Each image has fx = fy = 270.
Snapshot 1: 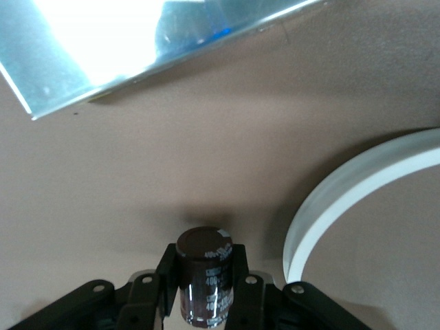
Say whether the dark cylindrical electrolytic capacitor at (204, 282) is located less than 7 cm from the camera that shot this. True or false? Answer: false
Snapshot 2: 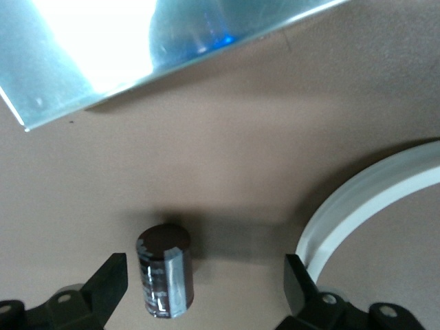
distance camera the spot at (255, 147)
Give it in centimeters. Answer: 13 cm
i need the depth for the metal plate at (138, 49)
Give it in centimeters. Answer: 8 cm
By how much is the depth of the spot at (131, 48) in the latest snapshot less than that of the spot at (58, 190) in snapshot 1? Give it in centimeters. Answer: 8 cm
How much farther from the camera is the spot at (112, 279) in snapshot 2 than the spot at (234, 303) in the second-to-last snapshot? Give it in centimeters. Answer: 4 cm
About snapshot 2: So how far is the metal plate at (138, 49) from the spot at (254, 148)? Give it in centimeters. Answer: 7 cm
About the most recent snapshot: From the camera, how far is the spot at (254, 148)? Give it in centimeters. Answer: 13 cm
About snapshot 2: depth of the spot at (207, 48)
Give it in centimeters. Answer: 8 cm
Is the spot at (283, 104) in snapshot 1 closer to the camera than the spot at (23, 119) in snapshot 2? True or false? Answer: false
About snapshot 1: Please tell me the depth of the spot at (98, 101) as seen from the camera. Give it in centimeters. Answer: 14 cm
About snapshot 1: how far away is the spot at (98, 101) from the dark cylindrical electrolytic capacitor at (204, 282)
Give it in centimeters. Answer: 11 cm
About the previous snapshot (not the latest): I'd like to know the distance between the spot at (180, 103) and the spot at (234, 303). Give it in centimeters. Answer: 9 cm
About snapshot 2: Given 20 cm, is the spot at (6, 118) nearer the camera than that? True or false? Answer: true
